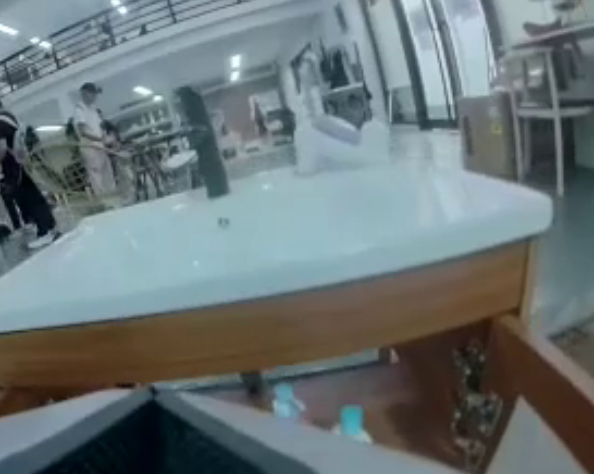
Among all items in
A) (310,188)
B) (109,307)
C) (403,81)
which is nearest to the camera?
(109,307)

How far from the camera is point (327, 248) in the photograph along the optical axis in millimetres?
259

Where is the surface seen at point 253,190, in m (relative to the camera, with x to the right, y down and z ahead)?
(-0.067, -0.075, 0.523)

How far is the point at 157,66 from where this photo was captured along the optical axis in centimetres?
540.2

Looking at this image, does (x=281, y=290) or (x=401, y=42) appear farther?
(x=401, y=42)

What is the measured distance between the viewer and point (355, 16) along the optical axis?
4697mm

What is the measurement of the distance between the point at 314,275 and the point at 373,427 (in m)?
0.364

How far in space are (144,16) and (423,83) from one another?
16.256ft

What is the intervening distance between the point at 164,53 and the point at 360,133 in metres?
6.236

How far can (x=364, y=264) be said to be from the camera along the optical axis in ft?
0.835

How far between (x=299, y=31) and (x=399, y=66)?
2306 mm

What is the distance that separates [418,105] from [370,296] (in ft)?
15.660

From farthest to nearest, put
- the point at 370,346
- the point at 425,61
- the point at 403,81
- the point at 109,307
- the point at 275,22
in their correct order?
the point at 275,22 > the point at 403,81 > the point at 425,61 > the point at 370,346 > the point at 109,307

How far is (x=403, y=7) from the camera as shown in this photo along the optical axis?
3849 mm

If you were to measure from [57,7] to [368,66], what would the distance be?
6055 millimetres

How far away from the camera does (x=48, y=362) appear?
24.0 centimetres

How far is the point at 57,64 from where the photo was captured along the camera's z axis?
188.38 inches

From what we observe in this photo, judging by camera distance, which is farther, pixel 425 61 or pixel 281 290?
pixel 425 61

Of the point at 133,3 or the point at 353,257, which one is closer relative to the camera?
the point at 353,257

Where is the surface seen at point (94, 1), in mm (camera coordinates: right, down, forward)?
(-3569, -4821, 4714)

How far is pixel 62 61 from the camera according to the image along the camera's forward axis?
4.812 m

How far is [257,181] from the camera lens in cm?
56.8

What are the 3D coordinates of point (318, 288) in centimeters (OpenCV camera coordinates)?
(1.7, 3.8, 25.8)
